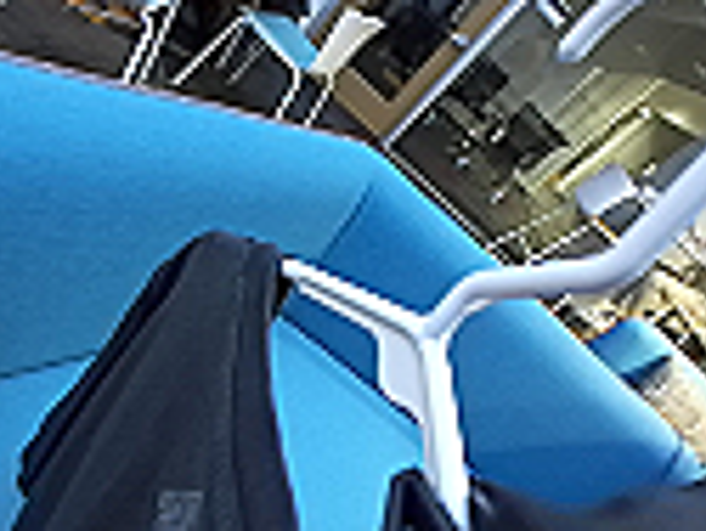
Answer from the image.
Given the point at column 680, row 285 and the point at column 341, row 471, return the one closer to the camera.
The point at column 341, row 471
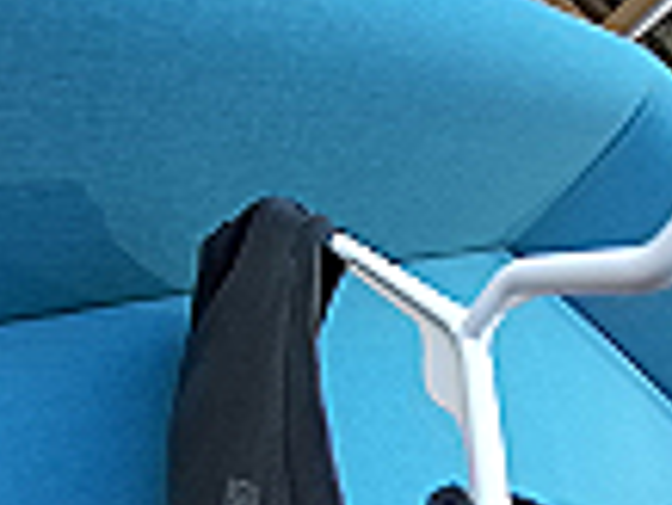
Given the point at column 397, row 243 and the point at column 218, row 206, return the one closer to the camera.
The point at column 218, row 206
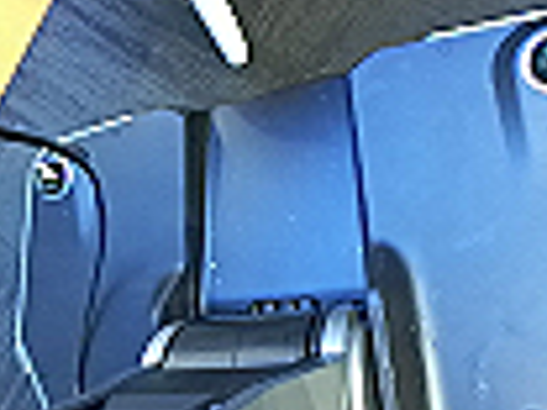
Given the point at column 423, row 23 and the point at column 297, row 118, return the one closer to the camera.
The point at column 297, row 118
